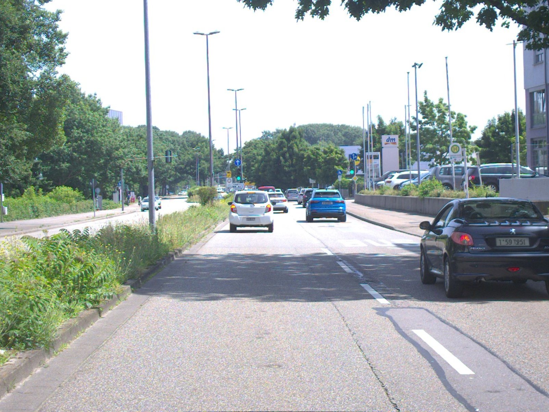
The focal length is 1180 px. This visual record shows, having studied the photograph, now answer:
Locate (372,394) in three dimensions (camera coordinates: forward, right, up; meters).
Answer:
(8.71, 0.73, -1.39)

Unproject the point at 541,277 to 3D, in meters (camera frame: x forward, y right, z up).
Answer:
(15.11, 3.43, -0.92)

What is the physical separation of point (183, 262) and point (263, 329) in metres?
11.6

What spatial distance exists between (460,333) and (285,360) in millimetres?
2725

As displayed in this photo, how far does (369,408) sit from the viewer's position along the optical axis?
8182mm

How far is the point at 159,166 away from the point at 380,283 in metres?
13.0

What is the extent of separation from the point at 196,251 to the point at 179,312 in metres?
14.3

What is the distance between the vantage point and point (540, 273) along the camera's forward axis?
1497cm

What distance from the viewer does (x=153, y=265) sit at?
20427mm

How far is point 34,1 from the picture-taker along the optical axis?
5643 cm

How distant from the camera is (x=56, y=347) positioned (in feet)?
33.6

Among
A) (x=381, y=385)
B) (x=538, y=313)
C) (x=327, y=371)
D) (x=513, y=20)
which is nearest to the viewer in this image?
(x=381, y=385)

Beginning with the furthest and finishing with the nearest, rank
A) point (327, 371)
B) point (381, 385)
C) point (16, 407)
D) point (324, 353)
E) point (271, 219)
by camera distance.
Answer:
point (271, 219) → point (324, 353) → point (327, 371) → point (381, 385) → point (16, 407)

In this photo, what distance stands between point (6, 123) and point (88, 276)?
152ft

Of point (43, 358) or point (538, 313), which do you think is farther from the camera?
point (538, 313)

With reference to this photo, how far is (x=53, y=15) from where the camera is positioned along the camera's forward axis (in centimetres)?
5975

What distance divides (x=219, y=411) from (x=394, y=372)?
7.27 ft

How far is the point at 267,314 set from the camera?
46.7 ft

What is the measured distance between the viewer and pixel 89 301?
43.2 ft

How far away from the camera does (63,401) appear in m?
8.45

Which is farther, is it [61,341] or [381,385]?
[61,341]

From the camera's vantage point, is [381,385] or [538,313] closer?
[381,385]

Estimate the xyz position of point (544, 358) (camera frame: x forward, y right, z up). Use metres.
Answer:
(10.44, 2.39, -1.35)
